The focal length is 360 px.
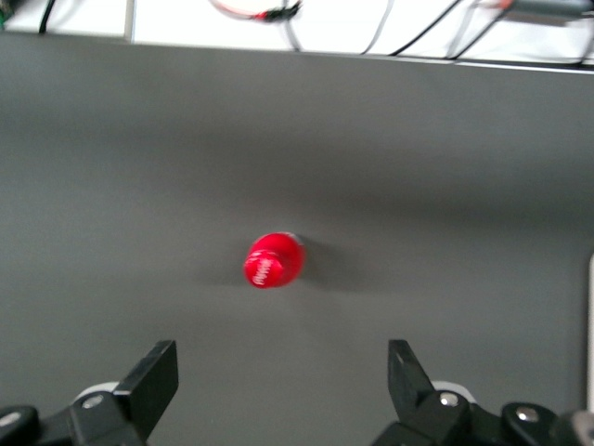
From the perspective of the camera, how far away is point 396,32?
0.46 metres

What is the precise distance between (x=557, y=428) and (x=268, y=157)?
16.10 inches

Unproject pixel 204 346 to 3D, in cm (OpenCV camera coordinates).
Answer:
(-12.3, 15.6, 45.3)

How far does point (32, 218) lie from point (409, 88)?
51.8 centimetres

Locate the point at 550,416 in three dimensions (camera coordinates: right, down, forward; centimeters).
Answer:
(6.1, 4.7, 8.6)

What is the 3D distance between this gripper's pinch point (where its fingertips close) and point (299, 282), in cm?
29.8

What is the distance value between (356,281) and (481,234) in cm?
16.7

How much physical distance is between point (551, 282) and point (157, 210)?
50.8 cm

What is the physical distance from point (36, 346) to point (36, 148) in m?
0.26

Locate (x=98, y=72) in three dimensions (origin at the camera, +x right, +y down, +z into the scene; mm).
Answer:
(-264, -198, 462)

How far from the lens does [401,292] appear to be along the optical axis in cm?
44.9

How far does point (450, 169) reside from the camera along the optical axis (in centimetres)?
45.0

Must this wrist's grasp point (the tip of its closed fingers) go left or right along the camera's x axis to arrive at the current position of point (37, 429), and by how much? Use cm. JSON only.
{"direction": "left", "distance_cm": 6.1}

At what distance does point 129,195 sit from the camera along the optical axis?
1.512 feet

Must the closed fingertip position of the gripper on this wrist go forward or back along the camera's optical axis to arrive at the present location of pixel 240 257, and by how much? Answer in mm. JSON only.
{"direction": "forward", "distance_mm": 300}

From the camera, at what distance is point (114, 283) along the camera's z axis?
459mm

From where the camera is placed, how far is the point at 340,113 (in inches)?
17.90

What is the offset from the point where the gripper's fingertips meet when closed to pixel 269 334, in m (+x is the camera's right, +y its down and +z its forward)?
(-0.030, 0.086, 0.296)

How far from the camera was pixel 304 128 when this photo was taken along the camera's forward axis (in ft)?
1.49

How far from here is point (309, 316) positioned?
45.1cm

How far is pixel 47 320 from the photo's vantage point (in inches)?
18.14

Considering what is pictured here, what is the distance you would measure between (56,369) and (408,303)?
1.513ft
